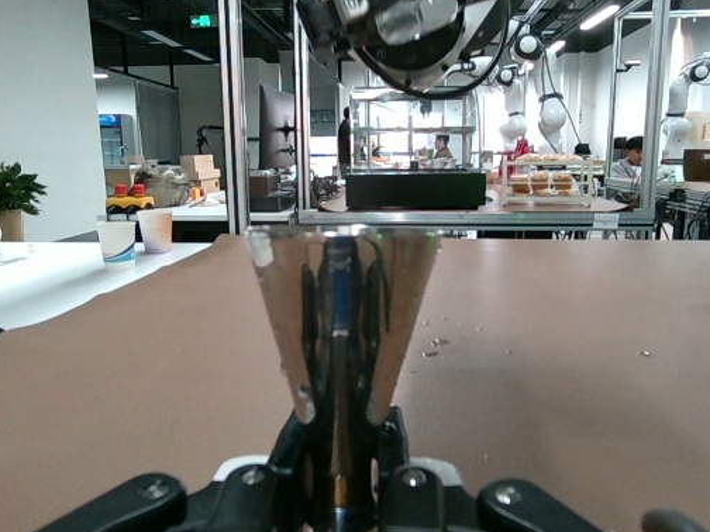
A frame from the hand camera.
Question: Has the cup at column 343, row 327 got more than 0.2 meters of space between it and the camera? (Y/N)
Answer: N

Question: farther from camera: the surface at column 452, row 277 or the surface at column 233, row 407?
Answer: the surface at column 452, row 277

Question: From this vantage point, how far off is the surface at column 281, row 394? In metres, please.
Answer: 0.459 meters

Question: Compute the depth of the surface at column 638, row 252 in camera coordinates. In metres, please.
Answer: 1.042 meters

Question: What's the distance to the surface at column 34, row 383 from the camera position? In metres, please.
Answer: 0.490 meters

